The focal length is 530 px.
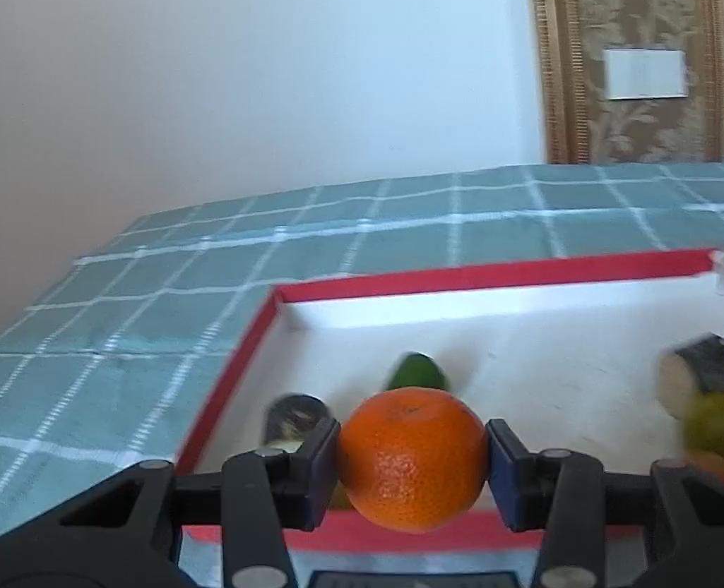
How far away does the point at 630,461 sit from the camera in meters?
0.210

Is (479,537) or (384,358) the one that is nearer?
(479,537)

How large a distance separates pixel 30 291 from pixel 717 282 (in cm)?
108.8

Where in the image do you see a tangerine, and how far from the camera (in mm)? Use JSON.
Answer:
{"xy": [413, 460], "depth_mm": 119}

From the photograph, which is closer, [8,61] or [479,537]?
[479,537]

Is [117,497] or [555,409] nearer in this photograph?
[117,497]

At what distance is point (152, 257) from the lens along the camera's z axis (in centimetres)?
56.8

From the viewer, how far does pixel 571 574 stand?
0.059 meters

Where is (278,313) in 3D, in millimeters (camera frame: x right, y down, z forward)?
(-57, 13, 357)

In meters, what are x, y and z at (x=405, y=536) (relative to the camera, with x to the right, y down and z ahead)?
(0.015, 0.092, 0.184)

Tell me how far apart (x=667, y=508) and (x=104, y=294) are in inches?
20.96

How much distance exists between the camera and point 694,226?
414 mm

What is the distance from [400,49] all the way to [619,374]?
2.350 feet

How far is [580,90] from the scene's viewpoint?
779mm

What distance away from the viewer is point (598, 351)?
0.283 metres

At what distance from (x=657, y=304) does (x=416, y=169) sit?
2.094ft

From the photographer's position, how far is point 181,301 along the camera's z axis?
0.450 m

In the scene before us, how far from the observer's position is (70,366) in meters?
0.375

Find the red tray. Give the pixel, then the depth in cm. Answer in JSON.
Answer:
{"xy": [232, 378], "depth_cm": 28.2}
